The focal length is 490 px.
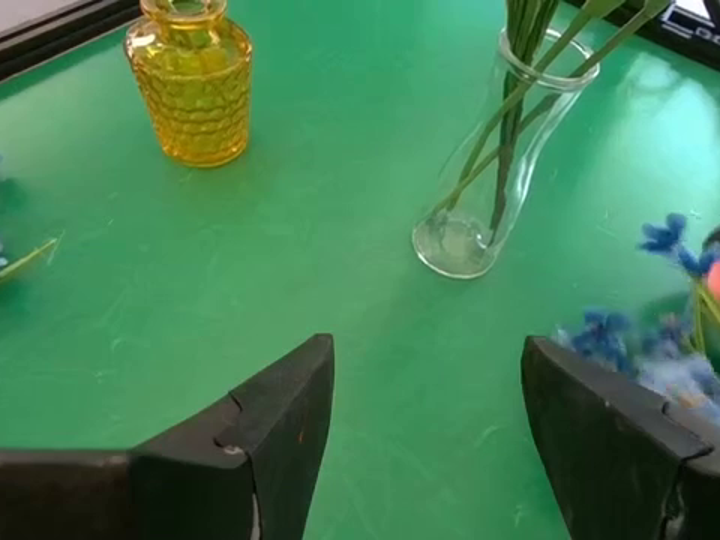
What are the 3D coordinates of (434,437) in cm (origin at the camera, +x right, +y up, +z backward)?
(4.0, -9.0, -26.0)

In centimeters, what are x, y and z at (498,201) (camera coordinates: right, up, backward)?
(8.4, 4.1, -29.2)

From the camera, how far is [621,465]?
6.2 cm

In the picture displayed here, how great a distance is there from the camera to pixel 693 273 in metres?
0.294

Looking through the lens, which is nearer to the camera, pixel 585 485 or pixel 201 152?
pixel 585 485

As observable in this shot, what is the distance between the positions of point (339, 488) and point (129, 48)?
10.71 inches

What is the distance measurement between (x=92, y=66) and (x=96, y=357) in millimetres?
259

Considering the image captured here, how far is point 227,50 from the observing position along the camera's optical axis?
0.294 m

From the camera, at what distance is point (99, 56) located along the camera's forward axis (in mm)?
400

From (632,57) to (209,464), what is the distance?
64.8 cm

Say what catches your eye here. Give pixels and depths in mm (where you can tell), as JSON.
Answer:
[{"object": "clear glass vase", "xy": [488, 165]}, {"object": "yellow vase", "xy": [191, 75], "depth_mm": 284}]

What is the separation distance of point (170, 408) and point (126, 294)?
75 millimetres

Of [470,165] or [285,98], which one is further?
[285,98]

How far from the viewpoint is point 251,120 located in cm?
38.2

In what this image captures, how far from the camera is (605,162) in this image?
1.387 feet

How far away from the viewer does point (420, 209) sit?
35.6 cm

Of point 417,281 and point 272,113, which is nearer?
point 417,281

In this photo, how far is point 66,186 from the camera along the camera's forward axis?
1.044 ft
